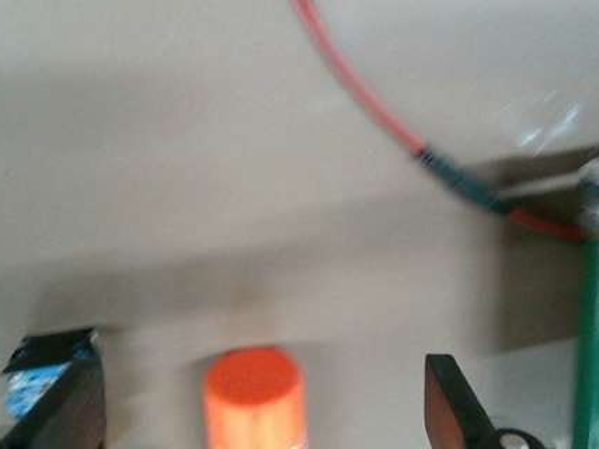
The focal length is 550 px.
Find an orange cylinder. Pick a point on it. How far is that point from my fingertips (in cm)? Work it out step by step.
Where the fingertips would meet: pixel (267, 368), depth ≈ 16.4 cm
Orange cylinder: pixel (256, 413), depth ≈ 23.9 cm
Ahead = object depth - fingertip depth = 23.9 - 16.4 = 7.5 cm
Right of the fingertips ≈ -1.0 cm
Down from the fingertips ≈ 4.8 cm
Total distance = √(ahead² + right² + down²) = √(7.5² + (-1.0)² + 4.8²) = 9.0 cm
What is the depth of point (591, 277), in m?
0.233
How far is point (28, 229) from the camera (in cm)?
24.0
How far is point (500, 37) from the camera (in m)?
0.257
